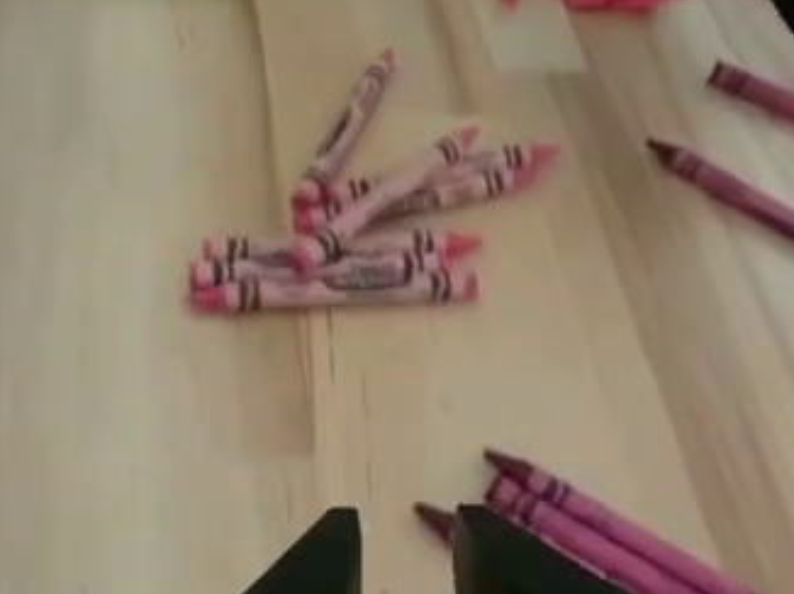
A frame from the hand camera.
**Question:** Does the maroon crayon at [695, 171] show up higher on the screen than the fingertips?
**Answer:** Yes.

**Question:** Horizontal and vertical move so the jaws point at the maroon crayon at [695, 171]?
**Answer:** 12.2cm right and 3.2cm up should do it.

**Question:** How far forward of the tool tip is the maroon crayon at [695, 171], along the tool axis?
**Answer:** 21.3cm from the fingertips.

